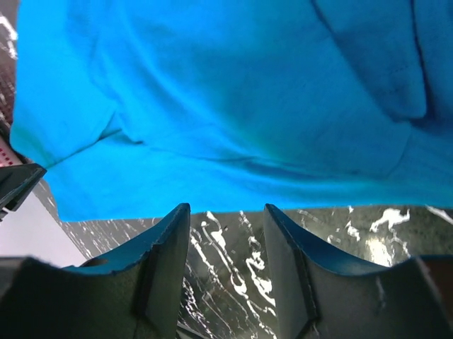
The remaining forward travel before the fingers are even with the cloth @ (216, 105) is five centimetres.
